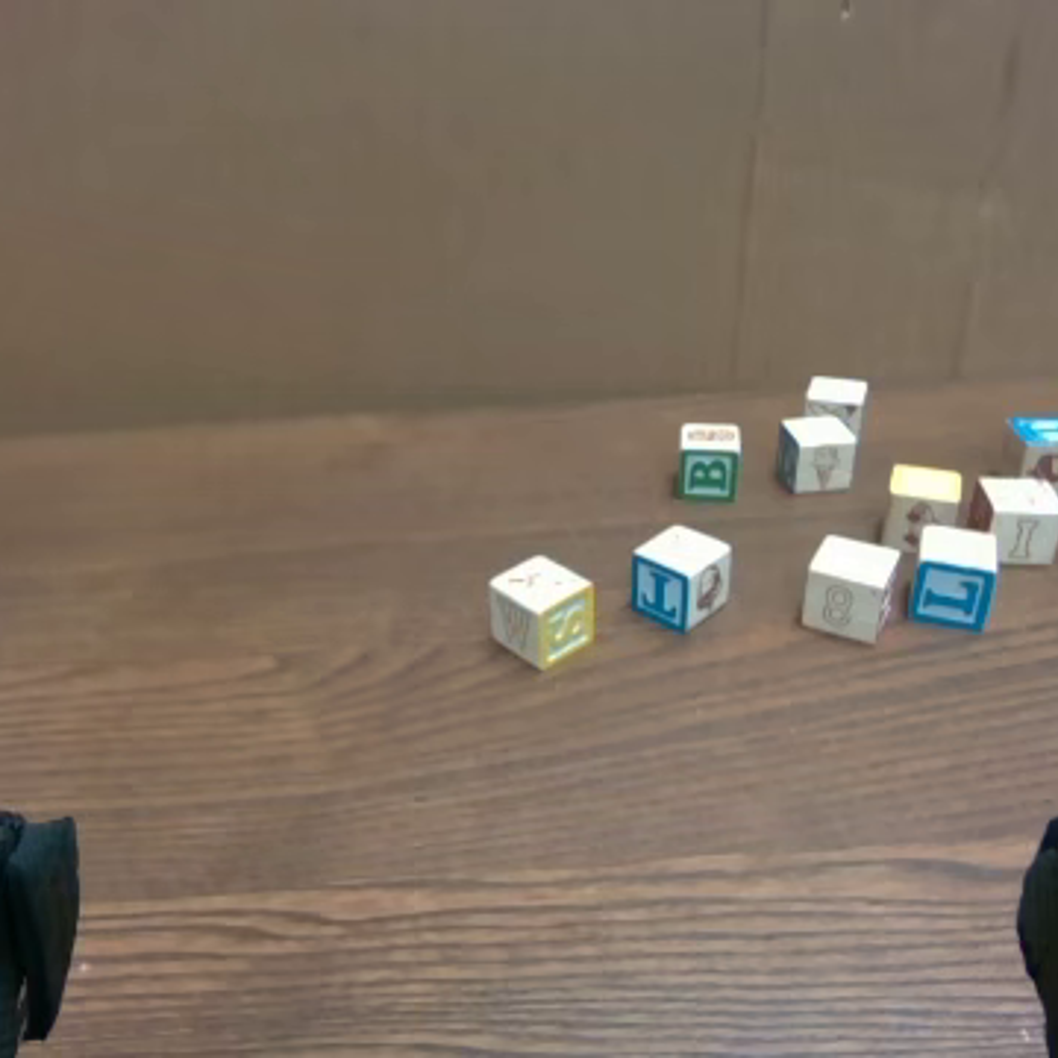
Tell me how wide the pale wooden cube seen at (850, 568) is. Give it in centimetres. Leave out the unit.
Answer:
3.1
Could you estimate how far the pale wooden cube seen at (850, 568) is from the camera? Give it in centimetres. Leave out the unit.
Answer:
38.3
